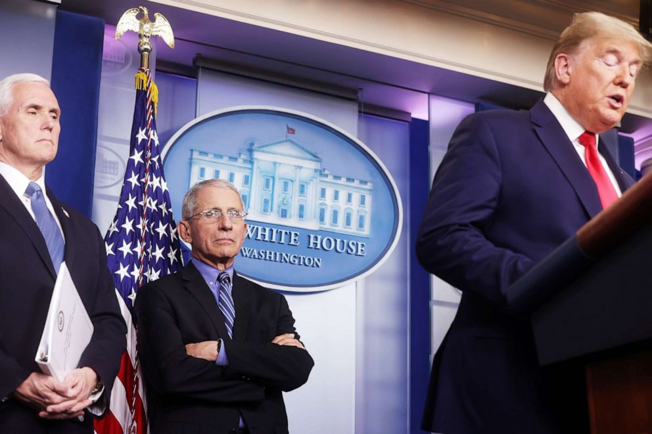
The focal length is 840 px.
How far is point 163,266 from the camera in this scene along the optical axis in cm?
373

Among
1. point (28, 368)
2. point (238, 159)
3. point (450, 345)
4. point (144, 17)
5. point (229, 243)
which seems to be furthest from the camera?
point (238, 159)

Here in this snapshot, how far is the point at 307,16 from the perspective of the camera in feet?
16.4

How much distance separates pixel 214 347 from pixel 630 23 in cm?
408

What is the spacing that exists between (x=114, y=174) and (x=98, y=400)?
211 cm

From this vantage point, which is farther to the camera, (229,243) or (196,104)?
(196,104)

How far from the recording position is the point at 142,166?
392cm

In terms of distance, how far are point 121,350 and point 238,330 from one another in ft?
2.01

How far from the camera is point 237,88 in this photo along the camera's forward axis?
5.06 metres

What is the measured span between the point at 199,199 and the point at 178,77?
173 cm

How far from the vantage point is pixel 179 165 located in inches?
182

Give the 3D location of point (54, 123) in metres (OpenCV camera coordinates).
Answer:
(-0.90, -0.31, 2.80)

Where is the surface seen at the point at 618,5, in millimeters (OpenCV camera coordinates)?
(1958, -1415, 5641)

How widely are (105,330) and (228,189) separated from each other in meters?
1.12

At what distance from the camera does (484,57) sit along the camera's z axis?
548cm

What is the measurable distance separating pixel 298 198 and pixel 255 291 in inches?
66.3

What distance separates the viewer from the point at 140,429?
327 cm

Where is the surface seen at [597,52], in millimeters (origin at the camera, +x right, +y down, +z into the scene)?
(594, -362, 1849)

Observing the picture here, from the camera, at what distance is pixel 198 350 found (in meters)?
2.94

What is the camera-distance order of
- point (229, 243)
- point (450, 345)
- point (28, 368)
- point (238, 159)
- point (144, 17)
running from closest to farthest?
point (450, 345) < point (28, 368) < point (229, 243) < point (144, 17) < point (238, 159)

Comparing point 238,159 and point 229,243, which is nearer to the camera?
point 229,243

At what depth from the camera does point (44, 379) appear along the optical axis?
220 cm
